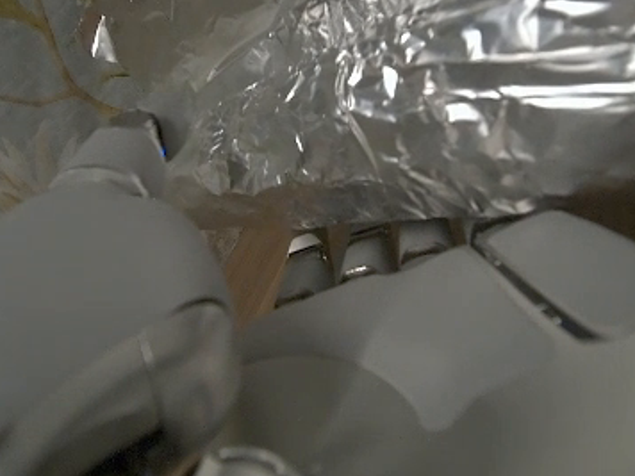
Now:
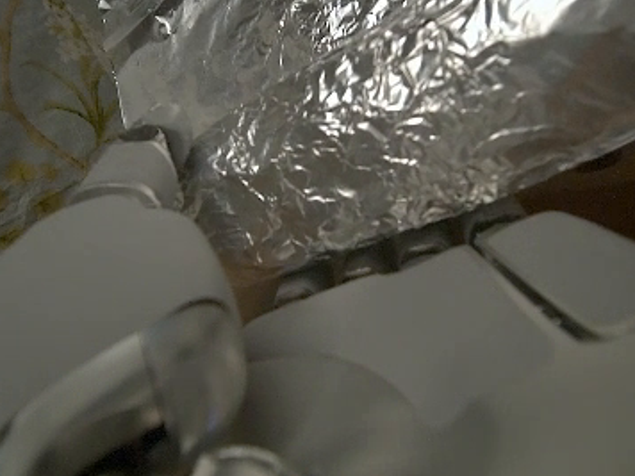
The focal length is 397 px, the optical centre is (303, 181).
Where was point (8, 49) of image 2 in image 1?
[50, 35]
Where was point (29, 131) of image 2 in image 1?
[98, 106]
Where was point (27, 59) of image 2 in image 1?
[70, 39]
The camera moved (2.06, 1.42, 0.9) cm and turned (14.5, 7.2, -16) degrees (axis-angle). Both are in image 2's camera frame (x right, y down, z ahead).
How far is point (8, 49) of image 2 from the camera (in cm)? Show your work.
Match in image 1: (50, 35)
Lens distortion: small, but non-square pixels can throw off triangulation
Depth by eye ~ 44.1 cm
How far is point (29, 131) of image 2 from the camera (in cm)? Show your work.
Match in image 1: (98, 106)
Lens distortion: small, but non-square pixels can throw off triangulation
Depth by eye ~ 44.0 cm
